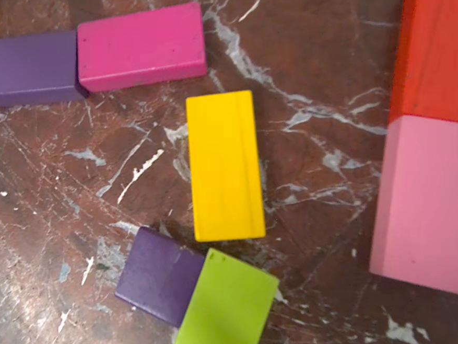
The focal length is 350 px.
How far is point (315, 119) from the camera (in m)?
0.161
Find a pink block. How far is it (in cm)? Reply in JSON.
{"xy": [421, 243], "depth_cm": 13.2}
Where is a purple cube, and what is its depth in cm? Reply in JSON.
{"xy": [164, 265], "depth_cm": 14.7}
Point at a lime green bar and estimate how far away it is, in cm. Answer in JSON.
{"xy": [219, 333], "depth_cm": 13.9}
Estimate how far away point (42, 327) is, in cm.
16.6
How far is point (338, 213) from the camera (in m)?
0.153
